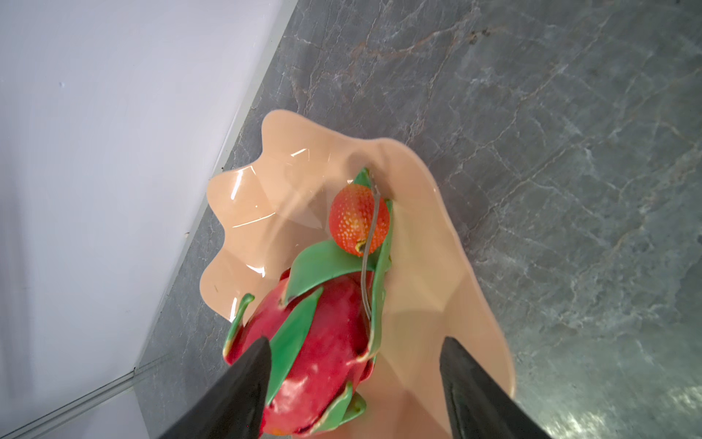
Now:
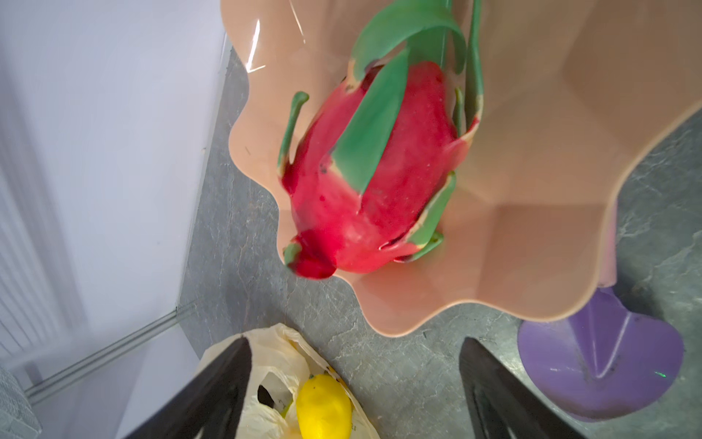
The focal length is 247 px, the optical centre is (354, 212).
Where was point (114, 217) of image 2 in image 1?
[86, 294]
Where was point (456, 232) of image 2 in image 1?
[378, 403]
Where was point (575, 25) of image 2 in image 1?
[446, 293]
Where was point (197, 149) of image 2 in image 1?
[181, 233]
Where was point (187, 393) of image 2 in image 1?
on the gripper
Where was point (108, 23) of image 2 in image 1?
[114, 157]
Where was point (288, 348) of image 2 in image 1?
out of view
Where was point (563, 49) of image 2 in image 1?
[442, 300]
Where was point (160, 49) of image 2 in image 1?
[157, 169]
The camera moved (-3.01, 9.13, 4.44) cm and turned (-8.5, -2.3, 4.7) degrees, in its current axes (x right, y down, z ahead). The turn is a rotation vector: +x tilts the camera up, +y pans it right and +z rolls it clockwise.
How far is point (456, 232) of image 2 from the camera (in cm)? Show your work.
Match in image 1: (378, 403)
Lens distortion: small, but non-square pixels can throw off triangulation
Depth ≈ 15.7 cm
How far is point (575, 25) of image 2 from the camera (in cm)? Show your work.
Match in image 1: (446, 293)
Lens distortion: small, but non-square pixels can throw off triangulation
Depth ≈ 10.3 cm
